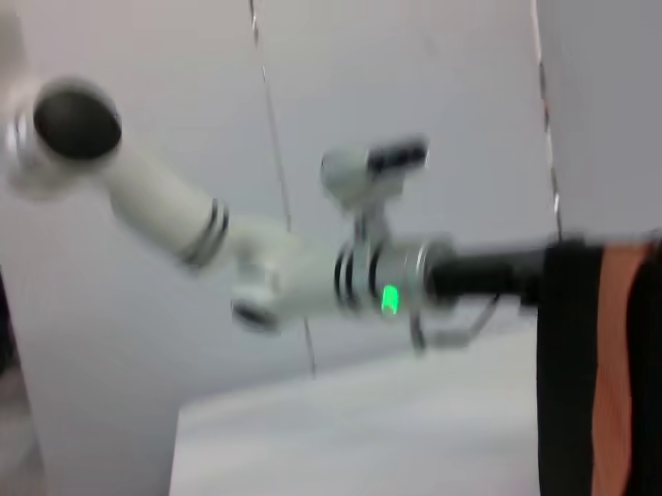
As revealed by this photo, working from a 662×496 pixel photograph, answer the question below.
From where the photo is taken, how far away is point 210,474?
63.4cm

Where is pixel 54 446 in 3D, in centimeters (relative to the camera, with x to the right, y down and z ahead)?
(-39.0, 27.2, 86.9)

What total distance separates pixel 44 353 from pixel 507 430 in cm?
61.2

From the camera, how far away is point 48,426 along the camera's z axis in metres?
0.865

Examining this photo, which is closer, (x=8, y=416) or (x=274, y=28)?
(x=274, y=28)

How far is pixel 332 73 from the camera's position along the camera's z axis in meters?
0.879

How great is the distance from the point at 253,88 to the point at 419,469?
54.5cm

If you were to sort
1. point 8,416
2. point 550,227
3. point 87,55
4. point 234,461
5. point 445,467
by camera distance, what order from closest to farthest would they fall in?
point 445,467 < point 234,461 < point 87,55 < point 550,227 < point 8,416

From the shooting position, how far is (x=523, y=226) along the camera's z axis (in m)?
0.957

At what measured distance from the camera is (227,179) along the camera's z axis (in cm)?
86.5

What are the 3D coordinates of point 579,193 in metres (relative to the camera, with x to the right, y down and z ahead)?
(0.348, -0.080, 0.908)

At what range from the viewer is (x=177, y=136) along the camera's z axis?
0.848m

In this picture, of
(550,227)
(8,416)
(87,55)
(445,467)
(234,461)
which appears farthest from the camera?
(8,416)

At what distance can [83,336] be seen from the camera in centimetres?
86.3

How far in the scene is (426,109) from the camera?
0.910m

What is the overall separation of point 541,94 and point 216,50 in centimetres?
47.6

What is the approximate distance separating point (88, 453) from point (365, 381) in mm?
399

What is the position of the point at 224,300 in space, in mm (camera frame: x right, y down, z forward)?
(-161, 72, 893)

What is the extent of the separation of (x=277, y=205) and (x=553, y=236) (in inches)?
16.81

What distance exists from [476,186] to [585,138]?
16.2 cm

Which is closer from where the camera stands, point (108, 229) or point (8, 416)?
point (108, 229)

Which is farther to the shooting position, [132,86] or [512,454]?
[132,86]

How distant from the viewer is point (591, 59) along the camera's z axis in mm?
846
